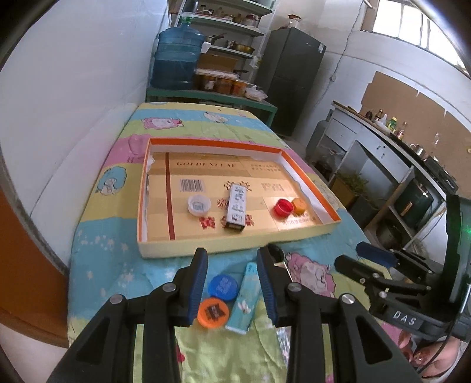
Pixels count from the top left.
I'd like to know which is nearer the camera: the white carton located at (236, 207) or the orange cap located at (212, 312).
The orange cap
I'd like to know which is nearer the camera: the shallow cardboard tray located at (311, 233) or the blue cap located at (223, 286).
The blue cap
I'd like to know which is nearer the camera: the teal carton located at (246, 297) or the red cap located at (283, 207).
The teal carton
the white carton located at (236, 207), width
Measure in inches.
1.0 in
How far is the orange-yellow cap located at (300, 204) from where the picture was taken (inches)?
11.7 in
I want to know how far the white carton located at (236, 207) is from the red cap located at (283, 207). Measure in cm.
9.0 cm
